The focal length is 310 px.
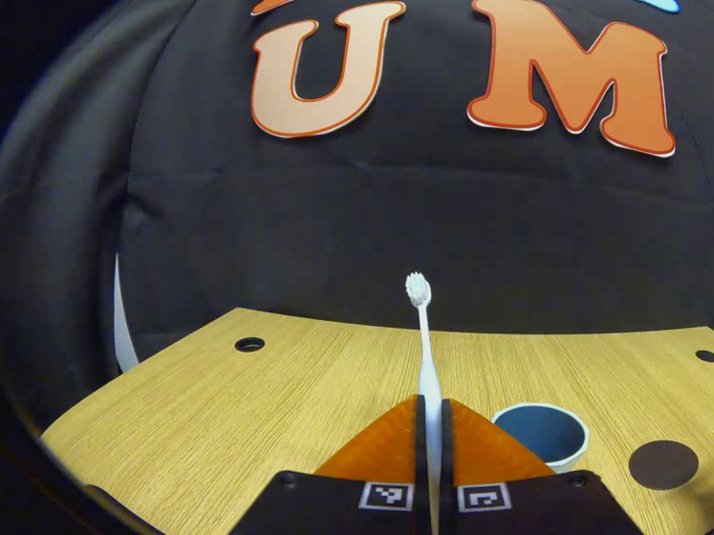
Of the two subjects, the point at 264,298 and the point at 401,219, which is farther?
the point at 264,298

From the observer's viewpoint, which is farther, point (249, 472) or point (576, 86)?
point (576, 86)

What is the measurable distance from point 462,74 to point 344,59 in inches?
7.88

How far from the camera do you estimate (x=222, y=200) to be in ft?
1.896

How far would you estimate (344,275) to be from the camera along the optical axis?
55.4 centimetres

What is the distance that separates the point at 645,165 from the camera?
1.047ft

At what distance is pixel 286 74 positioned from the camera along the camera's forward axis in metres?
0.445

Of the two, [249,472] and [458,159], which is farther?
[458,159]

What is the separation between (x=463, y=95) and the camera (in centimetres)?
38.2

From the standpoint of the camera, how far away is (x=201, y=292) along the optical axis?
2.209ft

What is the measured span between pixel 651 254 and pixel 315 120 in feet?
2.166

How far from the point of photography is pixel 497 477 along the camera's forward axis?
0.064m

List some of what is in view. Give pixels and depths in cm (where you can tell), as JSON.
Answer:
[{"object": "table", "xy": [205, 413], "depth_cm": 32.5}, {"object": "toothbrush", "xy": [424, 346]}]

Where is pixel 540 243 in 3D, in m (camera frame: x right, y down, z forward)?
(0.293, -0.046, 0.428)

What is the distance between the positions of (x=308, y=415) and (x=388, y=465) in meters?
0.296

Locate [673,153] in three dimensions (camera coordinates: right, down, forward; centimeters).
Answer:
(53.7, -24.3, 28.0)

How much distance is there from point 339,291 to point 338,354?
0.468 ft

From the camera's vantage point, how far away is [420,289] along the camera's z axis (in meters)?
0.198
